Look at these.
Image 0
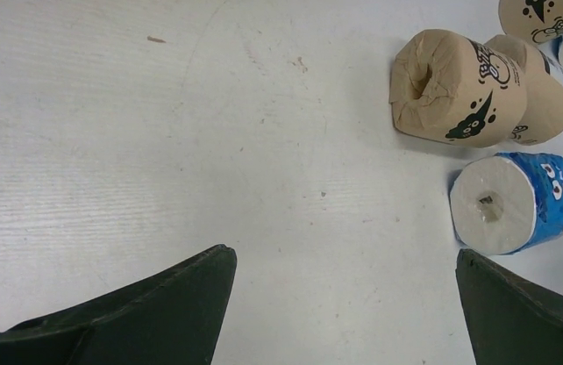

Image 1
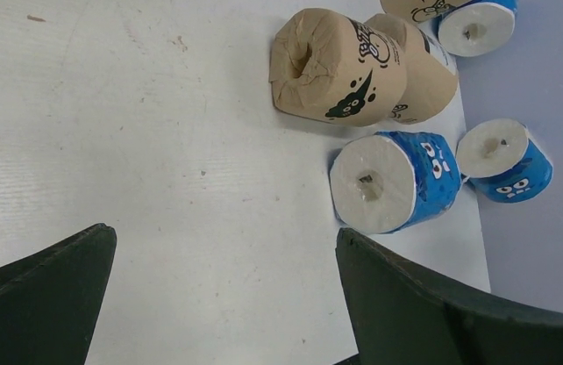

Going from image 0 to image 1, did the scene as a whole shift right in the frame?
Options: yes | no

no

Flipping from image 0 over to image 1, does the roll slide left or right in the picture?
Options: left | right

left

